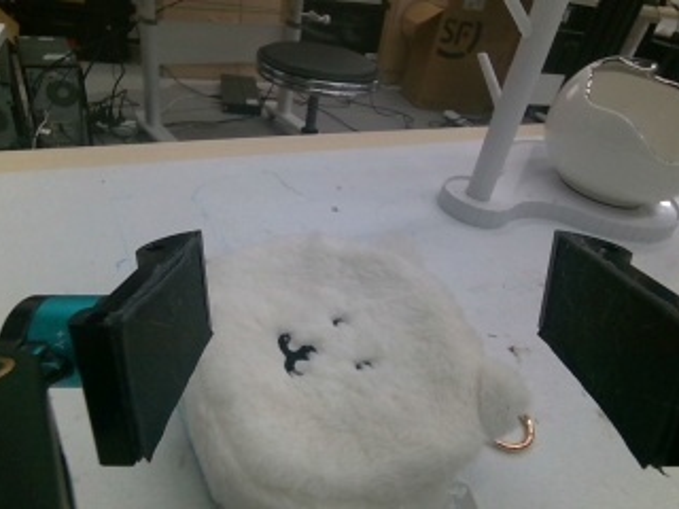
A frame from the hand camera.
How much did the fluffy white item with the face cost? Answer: I can't tell its price from the photo.
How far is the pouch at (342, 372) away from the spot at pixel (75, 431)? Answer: around 4.1 in
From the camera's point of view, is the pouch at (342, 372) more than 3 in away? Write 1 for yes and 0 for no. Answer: 1
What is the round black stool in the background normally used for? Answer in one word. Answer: Sitting
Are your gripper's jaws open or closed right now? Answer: Open
